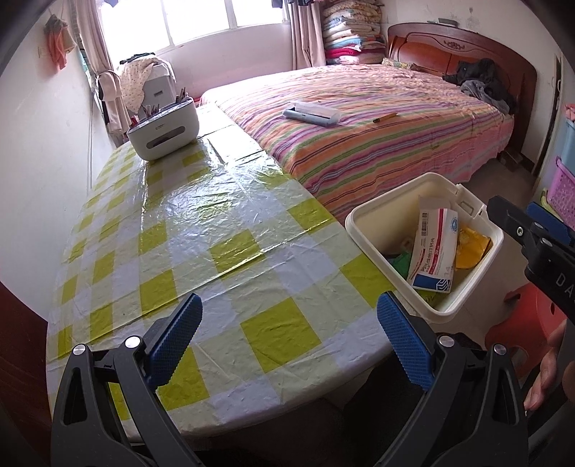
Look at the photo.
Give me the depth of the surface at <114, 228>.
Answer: 0.338 metres
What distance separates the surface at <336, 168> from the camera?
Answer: 0.440 metres
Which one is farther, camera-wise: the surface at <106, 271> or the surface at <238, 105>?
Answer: the surface at <238, 105>
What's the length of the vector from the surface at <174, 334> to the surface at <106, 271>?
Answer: 0.312 metres
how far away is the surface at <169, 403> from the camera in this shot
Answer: 0.142 metres
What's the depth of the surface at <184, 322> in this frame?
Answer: 0.089 metres
